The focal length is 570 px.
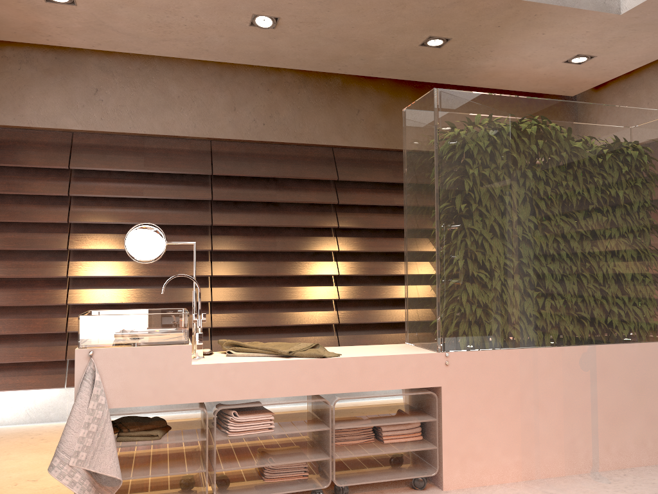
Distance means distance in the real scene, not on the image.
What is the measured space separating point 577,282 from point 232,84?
2.91m

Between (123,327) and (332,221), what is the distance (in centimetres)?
251

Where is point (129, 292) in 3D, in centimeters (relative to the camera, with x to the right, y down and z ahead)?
(-143, 32, 408)

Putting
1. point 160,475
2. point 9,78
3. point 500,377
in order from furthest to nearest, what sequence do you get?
point 9,78, point 500,377, point 160,475

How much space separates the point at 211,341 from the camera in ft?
14.2

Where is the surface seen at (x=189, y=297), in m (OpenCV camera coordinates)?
(-1.02, 0.37, 4.17)

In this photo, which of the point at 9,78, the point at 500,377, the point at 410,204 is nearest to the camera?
the point at 500,377

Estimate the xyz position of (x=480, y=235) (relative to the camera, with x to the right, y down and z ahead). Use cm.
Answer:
(70, -5, 264)

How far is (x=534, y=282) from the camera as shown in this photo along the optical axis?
270cm

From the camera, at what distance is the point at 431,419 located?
8.29 ft

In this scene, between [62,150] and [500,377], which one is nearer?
[500,377]

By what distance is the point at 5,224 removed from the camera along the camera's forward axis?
12.9ft

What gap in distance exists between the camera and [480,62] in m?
4.17

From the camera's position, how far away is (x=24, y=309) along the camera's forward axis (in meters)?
3.92

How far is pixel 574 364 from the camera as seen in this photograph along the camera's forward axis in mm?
2748

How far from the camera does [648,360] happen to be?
2.87m

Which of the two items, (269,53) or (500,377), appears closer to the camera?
(500,377)

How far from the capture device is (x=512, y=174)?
270 cm

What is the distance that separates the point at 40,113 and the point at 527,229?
3.36 meters

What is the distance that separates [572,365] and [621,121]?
125cm

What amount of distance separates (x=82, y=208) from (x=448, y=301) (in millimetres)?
2754

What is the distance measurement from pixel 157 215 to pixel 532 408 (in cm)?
283

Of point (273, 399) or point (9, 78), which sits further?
point (9, 78)
